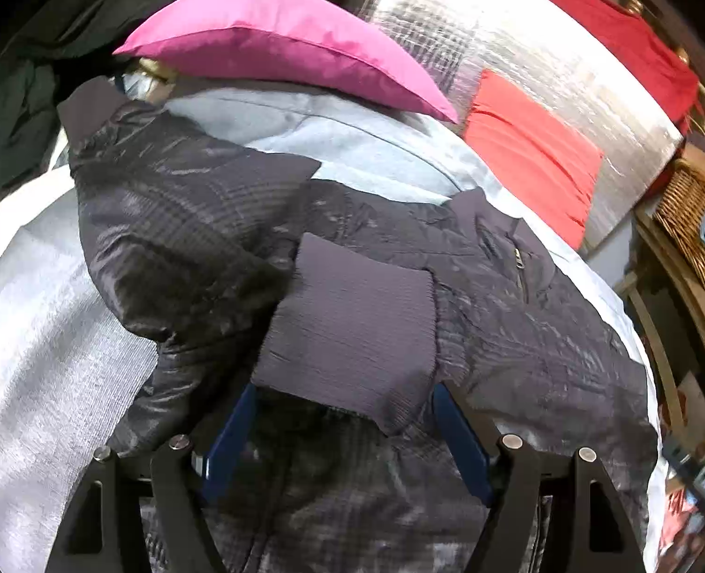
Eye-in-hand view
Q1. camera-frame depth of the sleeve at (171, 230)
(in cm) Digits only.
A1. 10.4

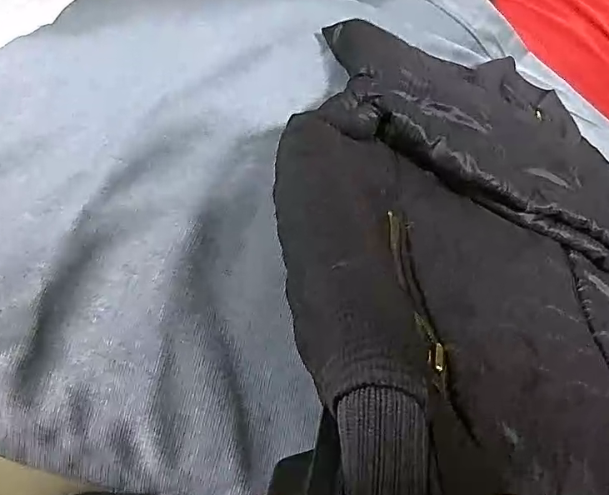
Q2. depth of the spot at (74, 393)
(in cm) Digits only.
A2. 20.4

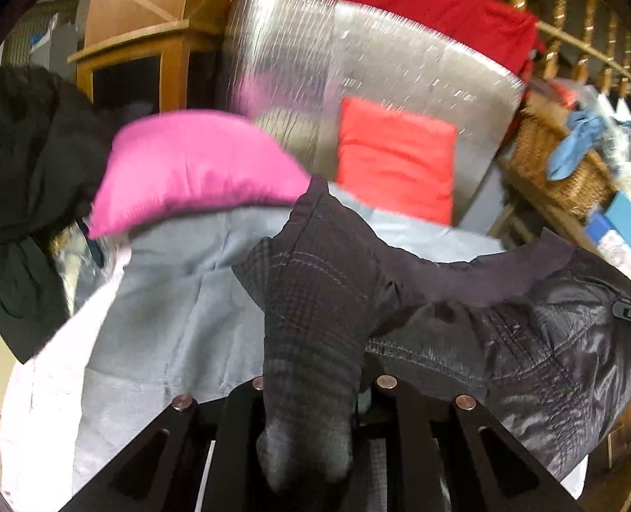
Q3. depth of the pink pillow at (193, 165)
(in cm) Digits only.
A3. 35.2

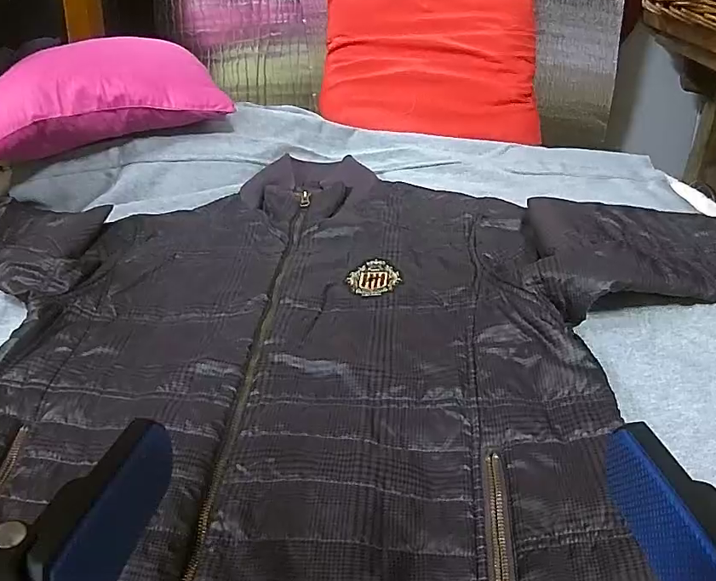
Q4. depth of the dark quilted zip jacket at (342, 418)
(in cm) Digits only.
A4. 32.8

